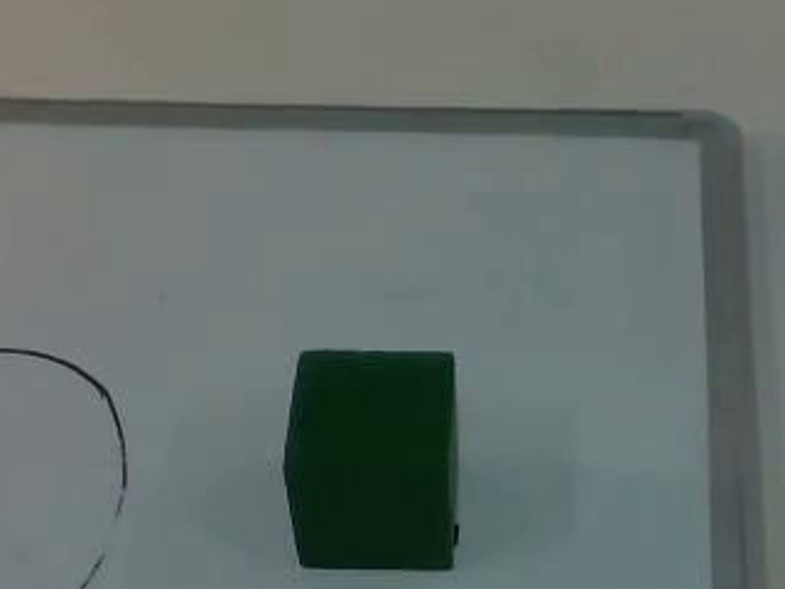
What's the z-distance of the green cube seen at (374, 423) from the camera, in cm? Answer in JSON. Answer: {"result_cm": 44}
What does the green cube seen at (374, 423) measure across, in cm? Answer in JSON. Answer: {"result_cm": 5}
